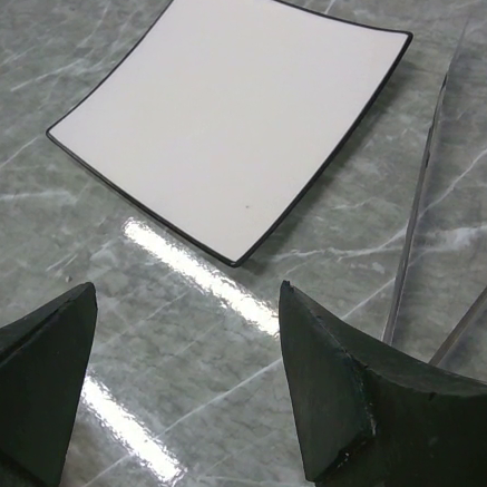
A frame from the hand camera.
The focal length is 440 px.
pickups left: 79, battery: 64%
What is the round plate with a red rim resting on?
The plate is actually square with a dark rim, and it's resting on a grey marbled surface.
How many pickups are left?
79 pickups
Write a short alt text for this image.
Gripper above a marbled surface with a dark-rimmed plate
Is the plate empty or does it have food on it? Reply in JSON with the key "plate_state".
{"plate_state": "empty"}
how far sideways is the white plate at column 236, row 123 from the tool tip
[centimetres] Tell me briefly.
It comes to 3.2 cm right.
